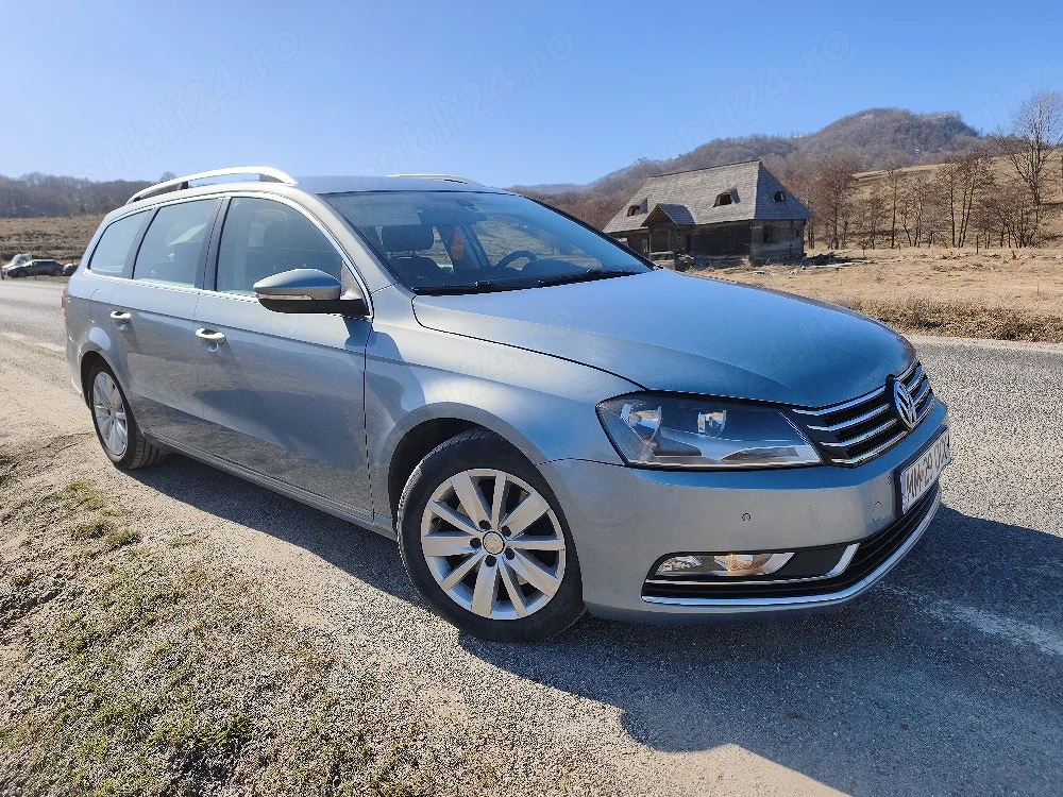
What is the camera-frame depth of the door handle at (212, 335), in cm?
278.8
